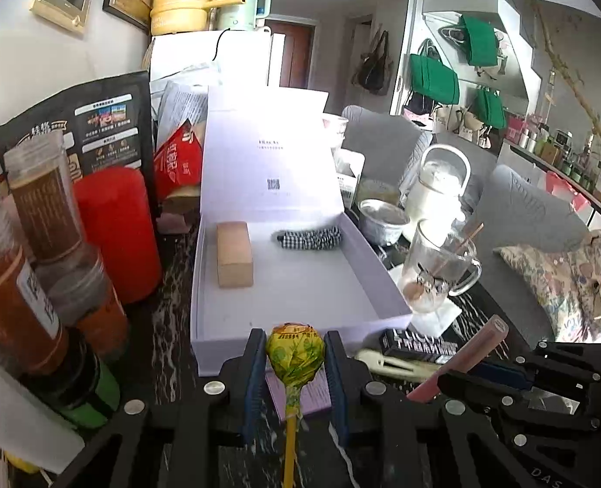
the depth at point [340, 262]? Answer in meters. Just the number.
0.399
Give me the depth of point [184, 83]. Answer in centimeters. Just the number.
48.1
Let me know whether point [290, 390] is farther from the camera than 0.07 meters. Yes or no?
yes
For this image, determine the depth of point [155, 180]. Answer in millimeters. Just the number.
385
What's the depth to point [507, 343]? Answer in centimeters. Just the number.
29.8
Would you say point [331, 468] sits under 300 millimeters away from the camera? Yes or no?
yes
